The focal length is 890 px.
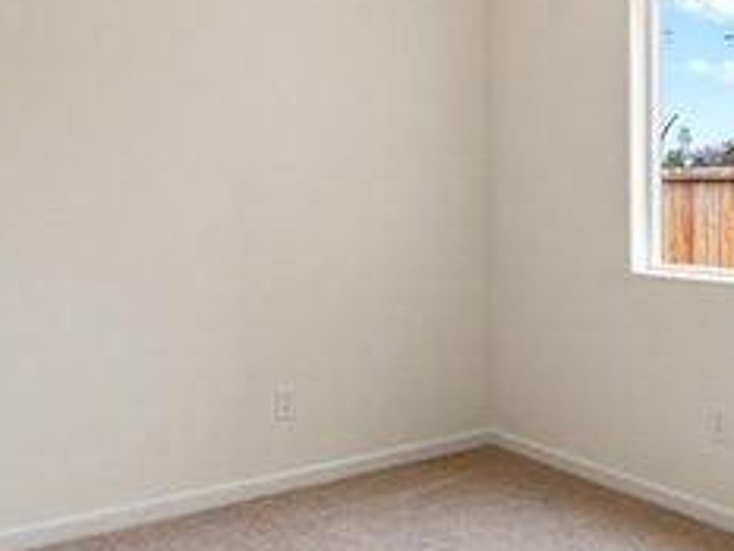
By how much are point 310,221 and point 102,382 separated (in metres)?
1.02

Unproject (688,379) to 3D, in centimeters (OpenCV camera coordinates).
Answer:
(121, 38, 329)

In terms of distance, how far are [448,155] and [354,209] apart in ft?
1.88

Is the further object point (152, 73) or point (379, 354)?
point (379, 354)

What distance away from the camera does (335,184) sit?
377cm

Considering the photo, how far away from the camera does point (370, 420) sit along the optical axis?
395cm

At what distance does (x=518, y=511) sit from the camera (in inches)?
135

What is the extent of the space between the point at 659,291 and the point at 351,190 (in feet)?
4.41

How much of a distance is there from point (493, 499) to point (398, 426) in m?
0.62

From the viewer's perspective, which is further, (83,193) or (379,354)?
(379,354)

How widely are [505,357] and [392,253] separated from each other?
770 mm

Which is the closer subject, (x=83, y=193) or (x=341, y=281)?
(x=83, y=193)

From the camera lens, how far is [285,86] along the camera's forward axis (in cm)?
361

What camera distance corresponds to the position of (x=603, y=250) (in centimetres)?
363

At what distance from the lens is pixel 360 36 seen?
378 centimetres

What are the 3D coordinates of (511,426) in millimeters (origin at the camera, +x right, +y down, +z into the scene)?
(692, 695, 4205)

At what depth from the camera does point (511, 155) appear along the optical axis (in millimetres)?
4078

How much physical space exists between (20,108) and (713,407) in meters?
2.66

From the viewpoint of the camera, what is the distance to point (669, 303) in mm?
3350

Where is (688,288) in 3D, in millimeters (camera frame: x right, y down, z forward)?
(1210, 40, 3268)

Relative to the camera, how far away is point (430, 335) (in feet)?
13.4
